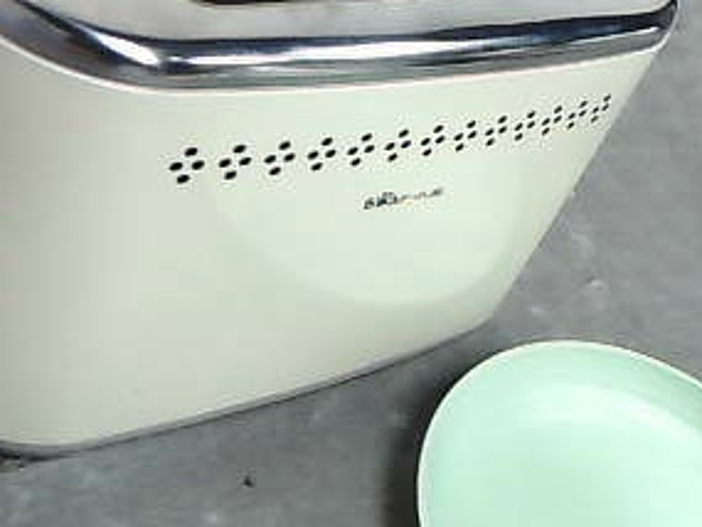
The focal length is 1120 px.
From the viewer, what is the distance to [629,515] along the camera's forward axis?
1.511ft

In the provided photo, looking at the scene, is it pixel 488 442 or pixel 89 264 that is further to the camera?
pixel 488 442

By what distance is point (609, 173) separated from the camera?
2.115ft

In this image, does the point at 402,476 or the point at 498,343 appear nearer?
the point at 402,476

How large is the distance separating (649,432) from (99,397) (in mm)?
252

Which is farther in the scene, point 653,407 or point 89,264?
point 653,407

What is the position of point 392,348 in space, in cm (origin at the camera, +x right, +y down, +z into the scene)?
(1.6, 3.4, 44.5)

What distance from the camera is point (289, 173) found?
12.58 inches

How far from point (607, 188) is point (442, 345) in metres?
0.188

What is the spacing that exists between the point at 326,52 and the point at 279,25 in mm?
13

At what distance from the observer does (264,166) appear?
312 millimetres

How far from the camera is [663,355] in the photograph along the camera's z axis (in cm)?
54.8

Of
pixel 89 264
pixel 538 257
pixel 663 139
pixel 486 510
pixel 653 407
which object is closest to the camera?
pixel 89 264

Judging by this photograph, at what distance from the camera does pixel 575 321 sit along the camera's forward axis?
544mm

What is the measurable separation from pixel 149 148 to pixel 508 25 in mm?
113

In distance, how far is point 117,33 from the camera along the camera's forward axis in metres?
0.269

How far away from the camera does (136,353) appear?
35.3cm

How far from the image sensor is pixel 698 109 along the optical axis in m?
0.735

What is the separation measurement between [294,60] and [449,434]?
0.643 feet

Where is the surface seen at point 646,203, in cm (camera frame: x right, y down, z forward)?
(17.0, -3.6, 63.6)

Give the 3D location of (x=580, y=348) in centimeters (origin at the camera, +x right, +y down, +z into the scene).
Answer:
(10.1, 3.7, 48.8)

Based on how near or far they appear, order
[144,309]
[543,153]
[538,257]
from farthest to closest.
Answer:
[538,257], [543,153], [144,309]

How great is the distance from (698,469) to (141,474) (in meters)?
0.247
